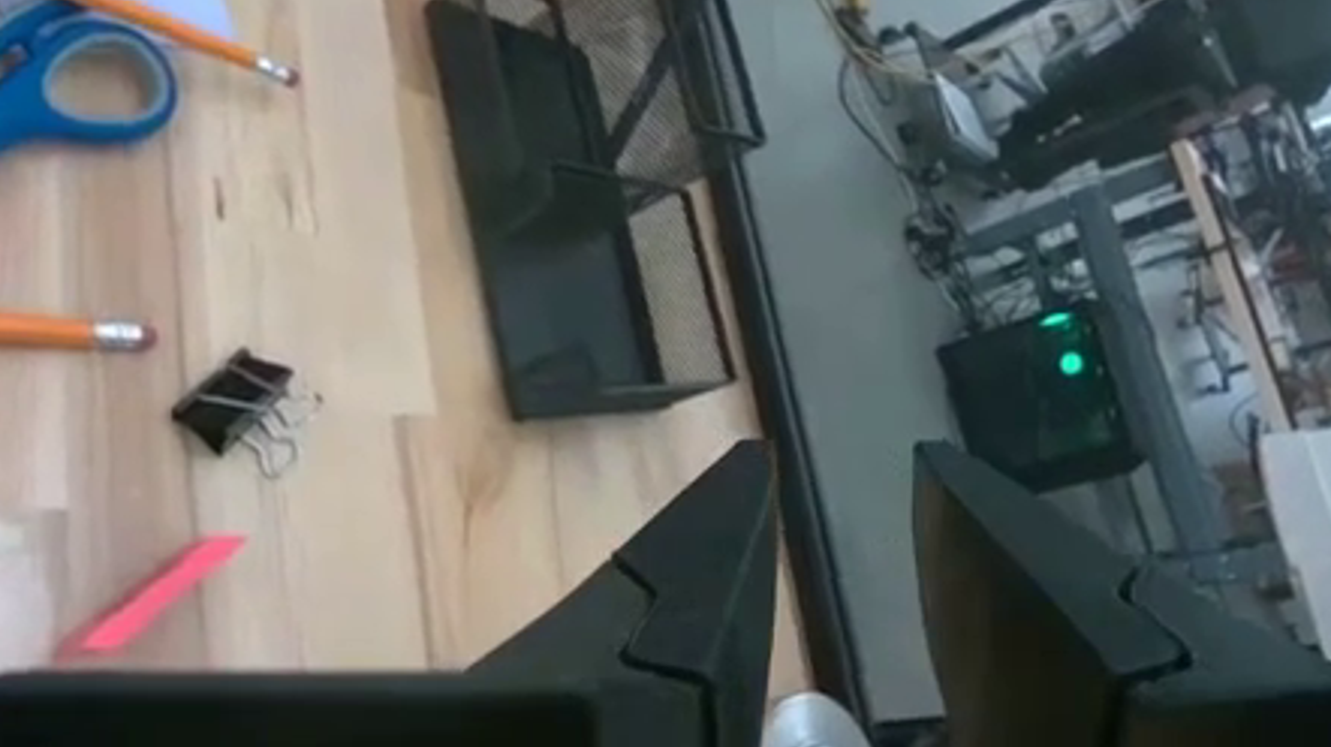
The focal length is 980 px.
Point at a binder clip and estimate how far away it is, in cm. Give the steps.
Pixel: (245, 408)
Edges: (196, 385), (298, 431)
Span in pixels = √((298 - 196)² + (431 - 385)²) = 112 px
Actual span ≈ 3.8 cm
Depth = focal length · actual span / span in pixels = 980 · 3.8 / 112 = 33.2 cm
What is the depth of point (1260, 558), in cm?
282.8
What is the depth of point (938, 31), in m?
3.893
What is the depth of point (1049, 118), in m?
3.259
